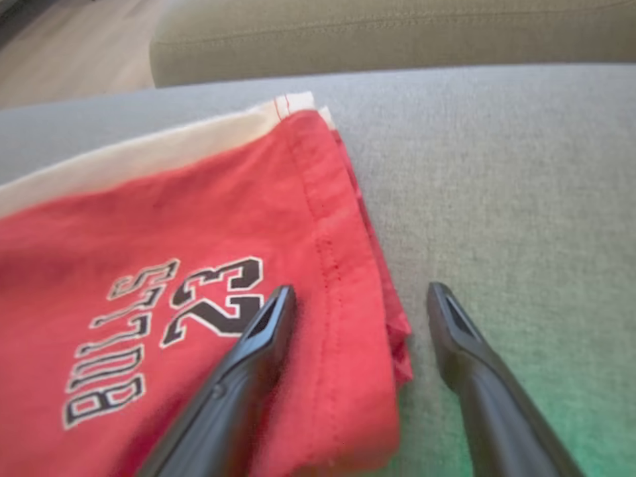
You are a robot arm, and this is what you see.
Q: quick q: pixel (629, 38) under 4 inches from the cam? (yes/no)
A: No.
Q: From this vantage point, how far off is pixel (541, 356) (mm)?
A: 87 millimetres.
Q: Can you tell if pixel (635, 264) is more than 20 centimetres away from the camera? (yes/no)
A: No.
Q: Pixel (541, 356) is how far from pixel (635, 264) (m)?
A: 0.044 metres.
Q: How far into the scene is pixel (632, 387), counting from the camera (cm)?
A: 7.6 centimetres.
